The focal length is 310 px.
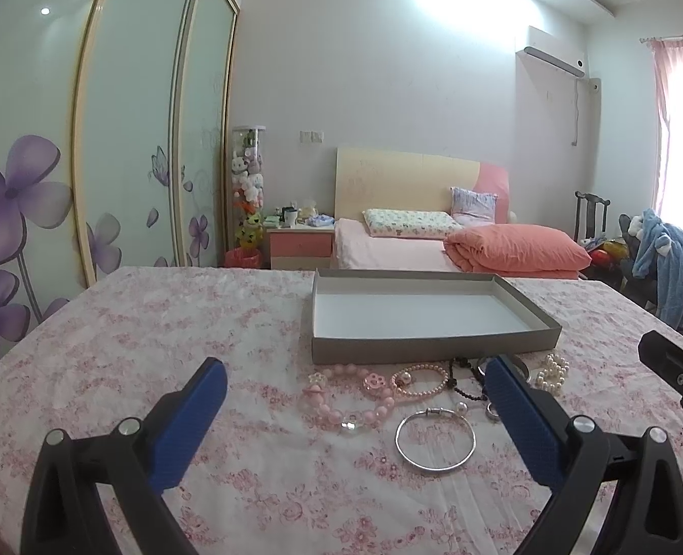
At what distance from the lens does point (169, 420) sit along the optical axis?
69mm

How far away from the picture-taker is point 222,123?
6.697 ft

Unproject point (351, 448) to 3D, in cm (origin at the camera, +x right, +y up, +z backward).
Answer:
(0.7, -13.6, -22.2)

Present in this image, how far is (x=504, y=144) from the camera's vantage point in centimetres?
227.3

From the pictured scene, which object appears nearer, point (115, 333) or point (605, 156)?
point (115, 333)

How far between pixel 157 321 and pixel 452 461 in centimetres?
39.5

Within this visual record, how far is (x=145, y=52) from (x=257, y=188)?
1.32 meters

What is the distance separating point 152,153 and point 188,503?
1.49m

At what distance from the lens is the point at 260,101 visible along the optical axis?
206.8 cm

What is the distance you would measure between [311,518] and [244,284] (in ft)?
1.34

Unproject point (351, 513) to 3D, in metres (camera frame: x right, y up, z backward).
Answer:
(0.004, -0.158, -0.166)

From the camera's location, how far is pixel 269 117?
212.1cm

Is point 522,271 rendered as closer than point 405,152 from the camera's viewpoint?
Yes

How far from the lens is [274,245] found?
2.13 meters

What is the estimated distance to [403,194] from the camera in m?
2.32

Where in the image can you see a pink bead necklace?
(354, 400)

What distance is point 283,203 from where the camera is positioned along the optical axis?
2367 millimetres

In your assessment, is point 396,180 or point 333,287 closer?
point 333,287
